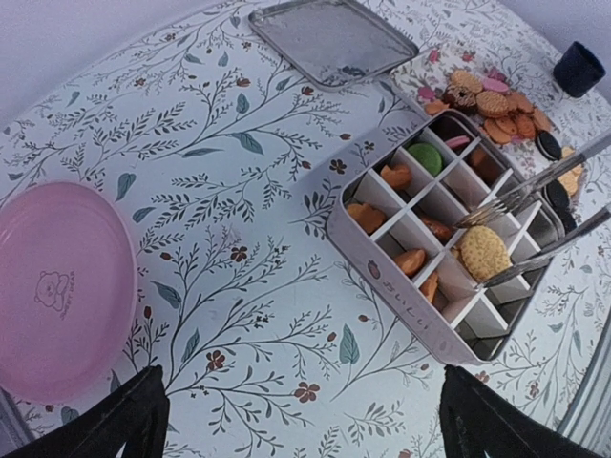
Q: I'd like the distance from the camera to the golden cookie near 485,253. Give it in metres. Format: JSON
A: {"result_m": 0.229}
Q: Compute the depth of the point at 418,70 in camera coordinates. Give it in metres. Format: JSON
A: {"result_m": 0.388}
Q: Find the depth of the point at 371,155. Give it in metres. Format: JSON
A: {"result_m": 0.325}
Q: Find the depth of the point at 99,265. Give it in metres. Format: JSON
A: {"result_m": 0.245}
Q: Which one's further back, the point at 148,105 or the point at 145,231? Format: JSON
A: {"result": "point at 148,105"}
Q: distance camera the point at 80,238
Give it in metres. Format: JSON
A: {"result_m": 0.249}
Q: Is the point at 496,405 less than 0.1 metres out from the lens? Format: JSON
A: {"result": true}
